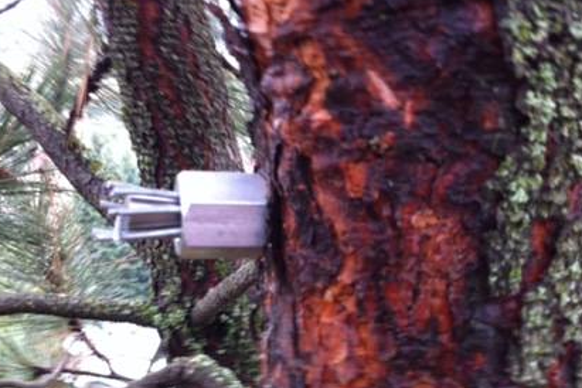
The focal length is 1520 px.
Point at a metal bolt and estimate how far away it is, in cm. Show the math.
Position in the image: (196, 214)
Edges: (106, 210), (266, 215)
Size in the image = √((266 − 106)² + (215 − 210)²) = 160 px
Actual size ≈ 6.5 cm
Distance = focal length × actual size ÷ size in the image = 1520 × 6.5 ÷ 160 = 61.8 cm
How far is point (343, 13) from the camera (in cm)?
57.9
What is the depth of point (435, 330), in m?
0.595
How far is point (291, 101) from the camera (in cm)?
59.2
